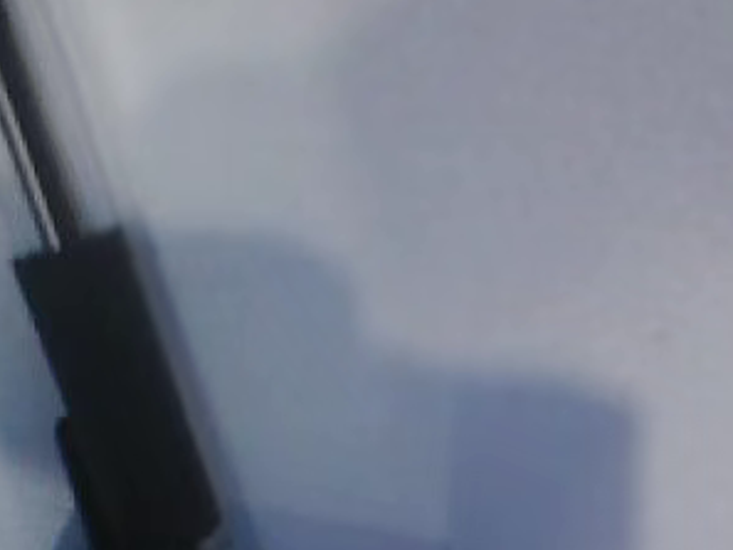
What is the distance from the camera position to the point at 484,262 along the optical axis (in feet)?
0.374

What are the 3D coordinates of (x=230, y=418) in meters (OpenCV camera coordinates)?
(-0.013, 0.013, 0.113)

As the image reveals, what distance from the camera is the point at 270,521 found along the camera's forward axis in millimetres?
116

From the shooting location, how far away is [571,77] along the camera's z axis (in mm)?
112

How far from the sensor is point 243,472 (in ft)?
0.375

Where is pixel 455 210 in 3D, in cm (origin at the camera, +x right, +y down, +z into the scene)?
(0.8, -0.6, 11.2)

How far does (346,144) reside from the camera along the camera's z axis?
0.110 metres

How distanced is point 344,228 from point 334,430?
0.019m

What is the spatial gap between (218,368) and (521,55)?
39 millimetres

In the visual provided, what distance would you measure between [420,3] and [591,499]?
0.050 m

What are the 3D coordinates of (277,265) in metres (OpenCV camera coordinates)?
(-0.008, -0.001, 0.111)

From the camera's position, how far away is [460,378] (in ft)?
0.380

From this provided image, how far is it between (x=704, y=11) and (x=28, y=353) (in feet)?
0.222

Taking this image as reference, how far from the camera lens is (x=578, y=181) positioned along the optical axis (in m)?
0.114

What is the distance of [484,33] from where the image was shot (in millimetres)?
110

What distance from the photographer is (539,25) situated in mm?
110
